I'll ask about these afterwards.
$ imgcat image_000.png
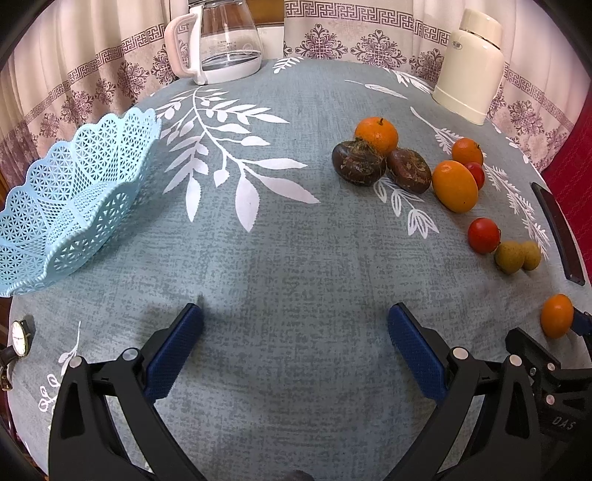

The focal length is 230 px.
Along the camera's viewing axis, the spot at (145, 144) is 6.3 inches out.
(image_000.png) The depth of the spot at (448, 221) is 5.8 inches.
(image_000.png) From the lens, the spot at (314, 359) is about 3.8 inches away.
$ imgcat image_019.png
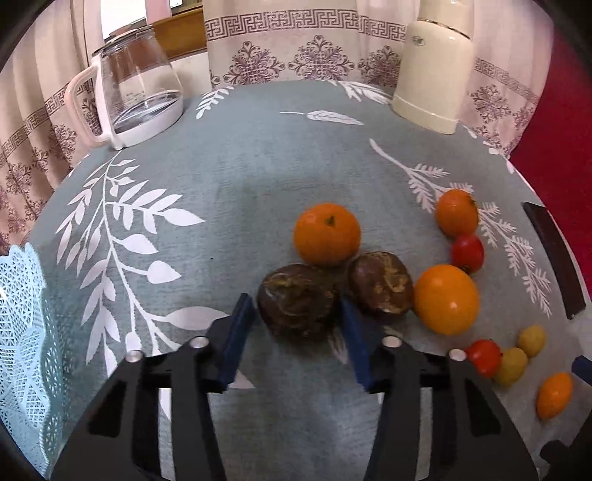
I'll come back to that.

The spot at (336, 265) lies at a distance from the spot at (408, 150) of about 7.3 inches.
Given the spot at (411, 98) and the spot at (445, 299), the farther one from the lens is the spot at (411, 98).
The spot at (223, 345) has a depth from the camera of 3.1 inches.
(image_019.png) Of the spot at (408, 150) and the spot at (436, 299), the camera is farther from the spot at (408, 150).
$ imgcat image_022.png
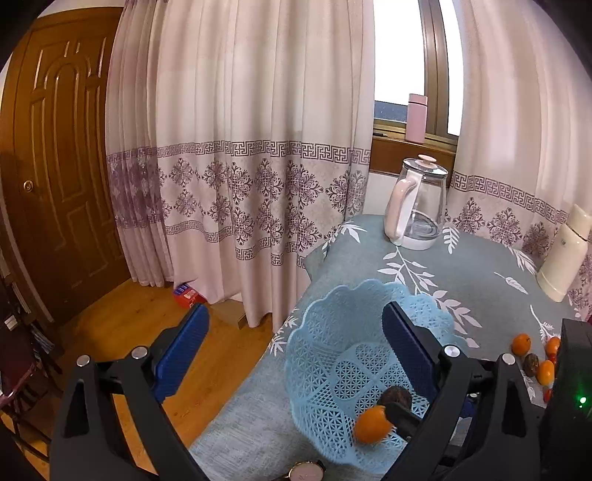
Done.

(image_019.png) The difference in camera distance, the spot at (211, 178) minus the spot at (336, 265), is 2.4 inches.
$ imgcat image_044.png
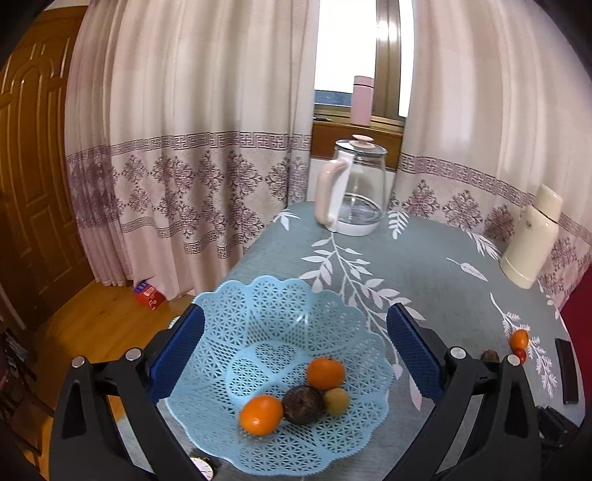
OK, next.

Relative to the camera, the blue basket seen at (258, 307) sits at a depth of 10.4 inches.
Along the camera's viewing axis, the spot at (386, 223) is 20.9 inches out.
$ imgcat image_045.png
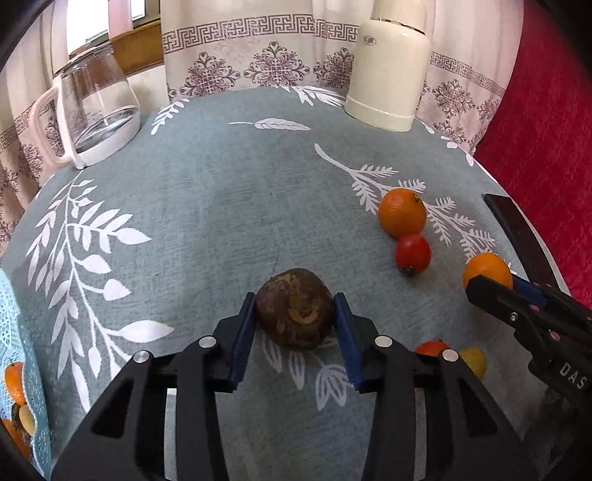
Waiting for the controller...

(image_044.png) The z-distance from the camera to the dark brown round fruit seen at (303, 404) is 6.6 inches.
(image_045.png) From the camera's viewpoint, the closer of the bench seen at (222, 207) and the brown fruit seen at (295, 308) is the brown fruit.
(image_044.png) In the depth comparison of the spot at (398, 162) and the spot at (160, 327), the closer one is the spot at (398, 162).
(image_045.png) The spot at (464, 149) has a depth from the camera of 27.5 inches.
